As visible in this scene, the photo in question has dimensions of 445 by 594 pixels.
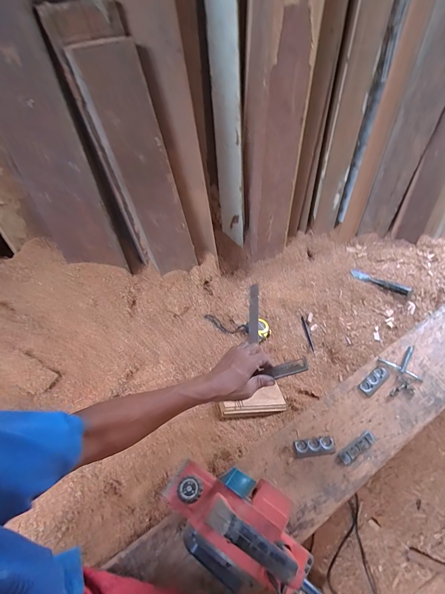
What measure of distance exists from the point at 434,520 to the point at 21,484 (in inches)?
49.66

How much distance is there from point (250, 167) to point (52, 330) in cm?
70.7

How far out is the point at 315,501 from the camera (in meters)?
0.55

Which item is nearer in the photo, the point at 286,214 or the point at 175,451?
the point at 175,451

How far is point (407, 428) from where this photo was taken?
0.61 meters

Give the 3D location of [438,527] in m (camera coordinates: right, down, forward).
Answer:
(0.731, 0.778, 0.941)

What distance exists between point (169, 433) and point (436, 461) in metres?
1.06

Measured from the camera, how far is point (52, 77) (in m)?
0.59

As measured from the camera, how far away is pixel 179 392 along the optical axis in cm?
51.0

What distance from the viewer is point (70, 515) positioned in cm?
56.5

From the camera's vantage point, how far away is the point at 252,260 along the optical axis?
44.68 inches

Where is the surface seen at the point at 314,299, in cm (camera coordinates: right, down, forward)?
(31.7, 0.9, 103.7)

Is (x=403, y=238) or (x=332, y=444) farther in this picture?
(x=403, y=238)

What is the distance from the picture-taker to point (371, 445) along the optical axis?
594 mm

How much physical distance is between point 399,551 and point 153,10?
1645 mm

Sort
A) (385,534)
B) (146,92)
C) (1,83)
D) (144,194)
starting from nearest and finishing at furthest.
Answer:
(1,83), (146,92), (144,194), (385,534)

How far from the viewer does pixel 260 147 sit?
0.92 metres

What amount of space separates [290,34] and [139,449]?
38.12 inches

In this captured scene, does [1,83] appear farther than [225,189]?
No

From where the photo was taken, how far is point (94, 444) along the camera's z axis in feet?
1.48

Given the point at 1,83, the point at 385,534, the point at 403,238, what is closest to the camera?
the point at 1,83

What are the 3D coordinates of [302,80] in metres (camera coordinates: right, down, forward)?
(0.205, -0.538, 0.803)

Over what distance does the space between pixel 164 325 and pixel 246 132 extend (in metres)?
0.59
